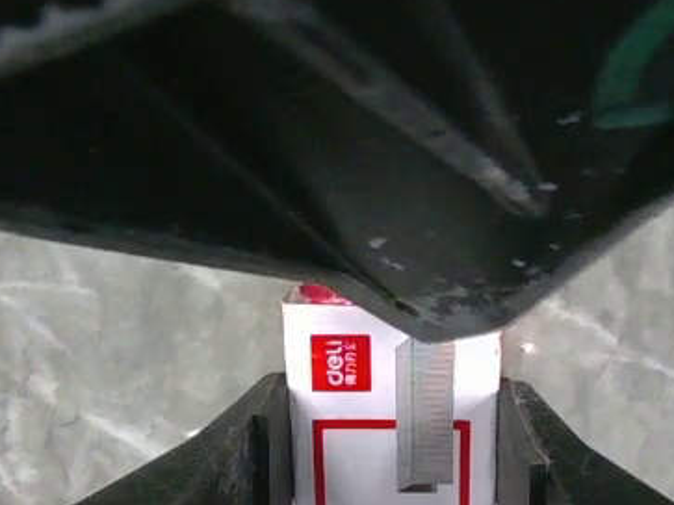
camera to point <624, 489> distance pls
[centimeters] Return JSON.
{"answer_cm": 9}
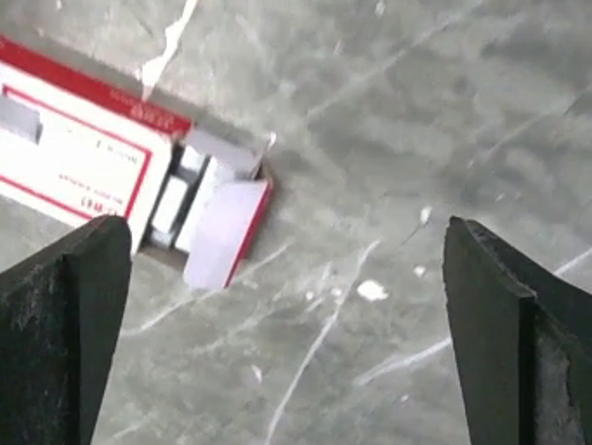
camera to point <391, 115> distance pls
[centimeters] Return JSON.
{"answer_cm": 20}
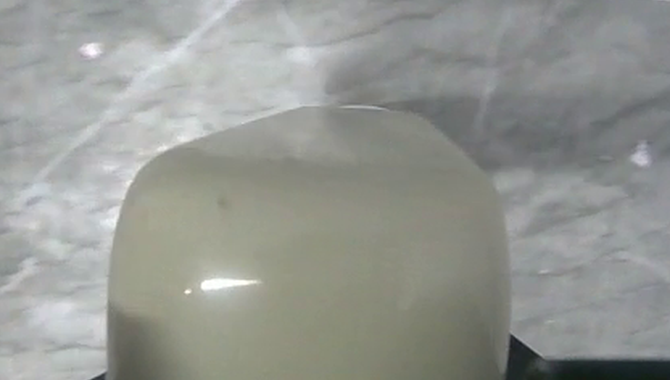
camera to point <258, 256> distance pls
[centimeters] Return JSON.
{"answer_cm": 7}
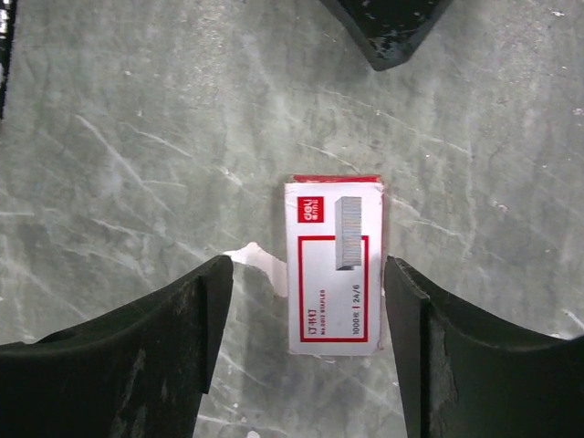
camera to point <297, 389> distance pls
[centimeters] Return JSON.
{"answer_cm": 18}
